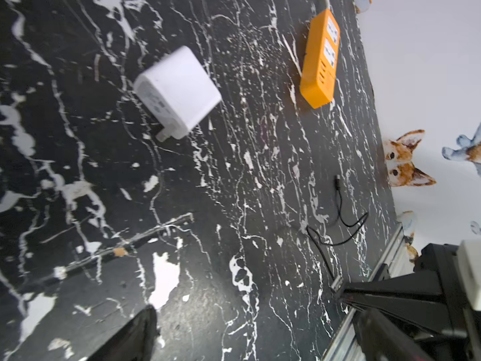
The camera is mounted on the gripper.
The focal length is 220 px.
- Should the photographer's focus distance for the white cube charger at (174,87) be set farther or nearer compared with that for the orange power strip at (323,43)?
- nearer
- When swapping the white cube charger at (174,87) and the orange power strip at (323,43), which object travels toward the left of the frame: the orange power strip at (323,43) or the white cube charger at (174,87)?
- the orange power strip
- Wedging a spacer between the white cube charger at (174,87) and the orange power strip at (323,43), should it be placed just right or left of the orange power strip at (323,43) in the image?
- left
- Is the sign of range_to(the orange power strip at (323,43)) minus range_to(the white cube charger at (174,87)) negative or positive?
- positive
